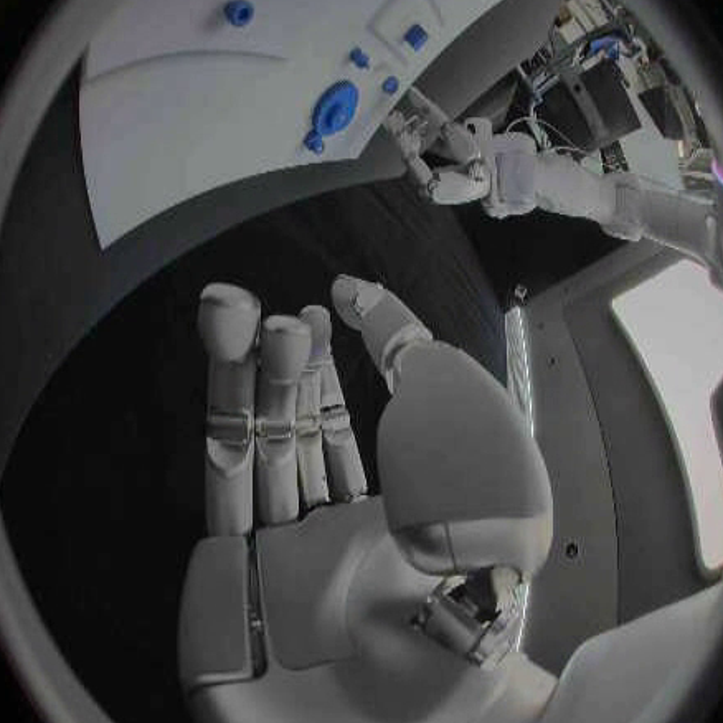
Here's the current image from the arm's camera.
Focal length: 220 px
### What's the distance to point 525,233 from the camera position? Answer in mm. Format: JSON
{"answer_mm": 1994}

### Report the point-to-point distance between point 246,241 and point 525,233. Answer in mm. Format: JSON
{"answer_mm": 2780}

### What is the direct line distance between point 291,192 and point 337,355? Answer in mm. Format: JSON
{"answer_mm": 493}

### Give the depth of point 291,192 relative to the camera. Answer in mm. Format: JSON
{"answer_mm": 296}

### Calculate the distance from point 415,288 to point 291,233. Answer in mm. Format: JSON
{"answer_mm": 734}

### What depth does the camera see point 415,288 at? Answer in mm. Format: JSON
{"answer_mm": 1232}

